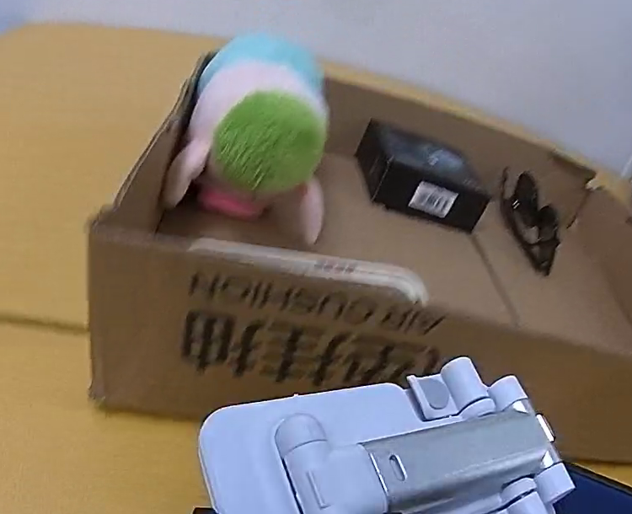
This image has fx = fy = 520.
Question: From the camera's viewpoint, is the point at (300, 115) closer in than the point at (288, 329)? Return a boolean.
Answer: False

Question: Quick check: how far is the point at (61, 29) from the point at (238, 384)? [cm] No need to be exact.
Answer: Approximately 83 cm

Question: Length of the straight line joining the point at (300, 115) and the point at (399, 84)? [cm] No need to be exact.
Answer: Approximately 68 cm

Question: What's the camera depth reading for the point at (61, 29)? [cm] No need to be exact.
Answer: Approximately 77 cm

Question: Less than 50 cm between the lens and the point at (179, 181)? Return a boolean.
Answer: True

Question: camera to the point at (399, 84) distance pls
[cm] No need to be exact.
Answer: Approximately 91 cm

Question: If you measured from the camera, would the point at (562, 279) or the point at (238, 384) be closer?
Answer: The point at (238, 384)

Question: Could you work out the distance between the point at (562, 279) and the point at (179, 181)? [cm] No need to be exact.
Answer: Approximately 34 cm

